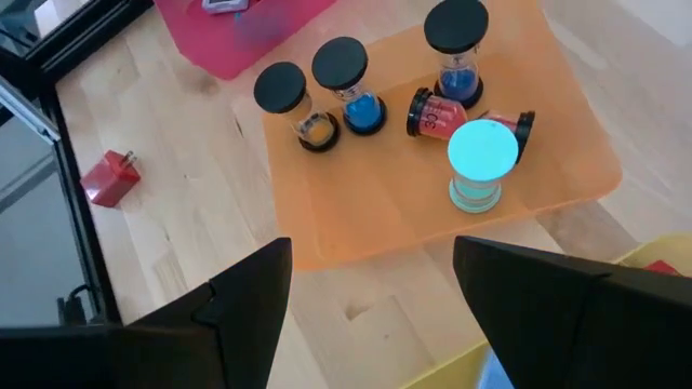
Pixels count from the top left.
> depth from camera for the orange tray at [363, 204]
350mm
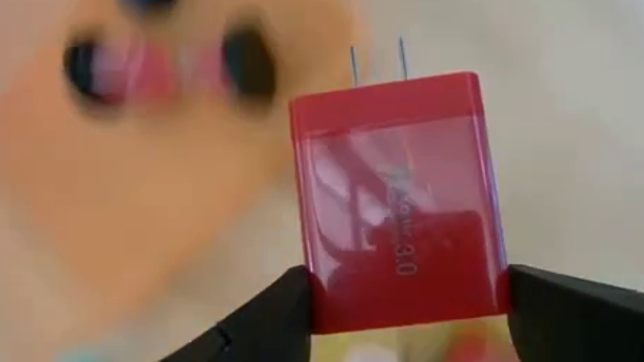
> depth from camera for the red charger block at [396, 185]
103mm
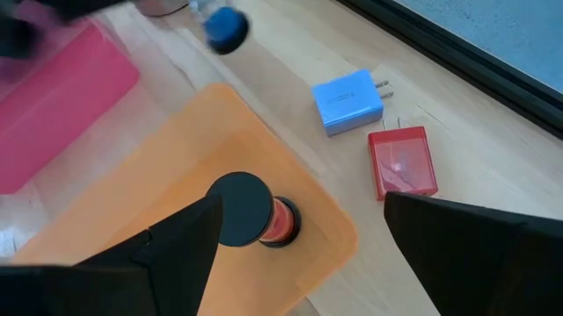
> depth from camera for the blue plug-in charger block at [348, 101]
260mm
